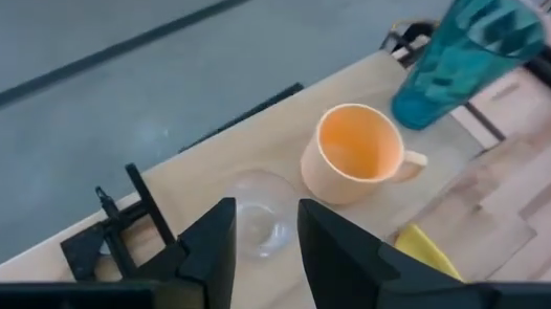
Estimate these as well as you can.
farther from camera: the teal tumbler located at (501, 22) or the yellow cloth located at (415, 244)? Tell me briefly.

That would be the yellow cloth.

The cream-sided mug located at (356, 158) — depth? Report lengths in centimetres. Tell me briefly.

I'd estimate 38.5 centimetres.

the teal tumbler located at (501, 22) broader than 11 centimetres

No

